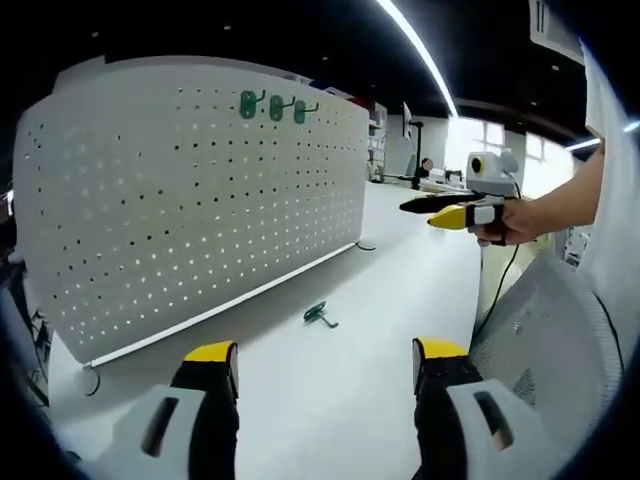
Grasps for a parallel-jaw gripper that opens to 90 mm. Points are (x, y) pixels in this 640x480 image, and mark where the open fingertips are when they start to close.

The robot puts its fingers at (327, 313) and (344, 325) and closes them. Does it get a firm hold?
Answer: No

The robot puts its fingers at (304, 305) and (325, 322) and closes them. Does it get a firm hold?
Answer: Yes

